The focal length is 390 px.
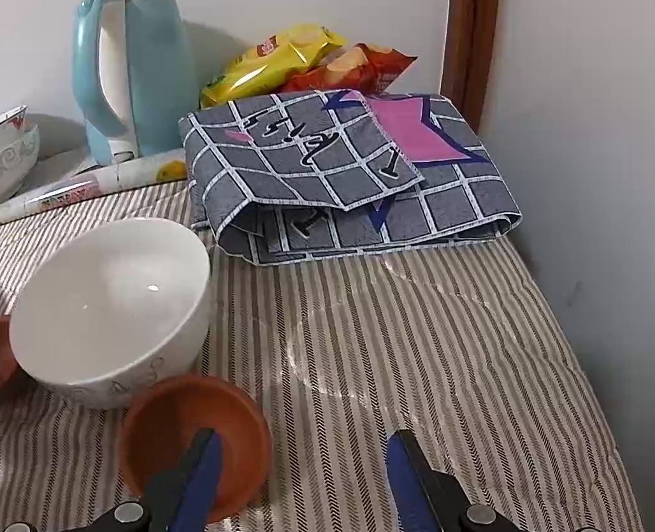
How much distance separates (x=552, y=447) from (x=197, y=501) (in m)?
0.196

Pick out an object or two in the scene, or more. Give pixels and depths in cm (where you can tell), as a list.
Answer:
- white bowl [112, 312]: 21.8 cm
- wall [647, 222]
- folded checked cloth [348, 178]: 31.3 cm

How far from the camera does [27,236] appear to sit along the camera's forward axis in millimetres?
321

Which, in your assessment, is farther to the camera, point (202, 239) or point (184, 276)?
point (202, 239)

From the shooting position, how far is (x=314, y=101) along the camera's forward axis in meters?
0.336

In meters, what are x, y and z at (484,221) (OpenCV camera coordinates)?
(0.121, -0.038, 0.286)

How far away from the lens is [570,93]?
0.335 m

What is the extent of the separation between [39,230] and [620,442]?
24.87 inches

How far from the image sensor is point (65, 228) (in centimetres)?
32.5

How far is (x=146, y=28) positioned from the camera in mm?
320

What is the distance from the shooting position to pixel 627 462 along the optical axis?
0.265 m

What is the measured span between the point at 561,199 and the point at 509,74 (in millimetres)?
187

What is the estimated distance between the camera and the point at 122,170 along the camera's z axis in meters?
0.350

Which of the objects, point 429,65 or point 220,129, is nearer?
point 220,129

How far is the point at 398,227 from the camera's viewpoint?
0.997ft

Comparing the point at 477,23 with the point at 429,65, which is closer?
the point at 477,23

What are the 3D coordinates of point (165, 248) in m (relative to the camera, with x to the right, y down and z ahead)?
(-0.097, -0.013, 0.223)

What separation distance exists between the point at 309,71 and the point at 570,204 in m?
0.318
